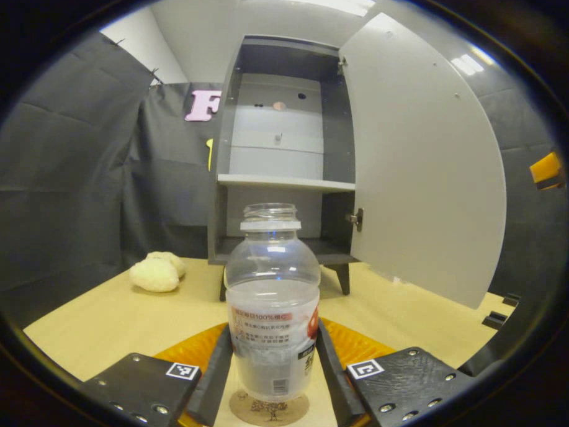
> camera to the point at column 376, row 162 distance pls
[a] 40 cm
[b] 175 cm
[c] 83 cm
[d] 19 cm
a
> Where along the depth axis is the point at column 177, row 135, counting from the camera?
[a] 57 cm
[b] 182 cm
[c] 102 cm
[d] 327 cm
c
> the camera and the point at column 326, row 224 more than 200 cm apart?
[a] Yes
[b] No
b
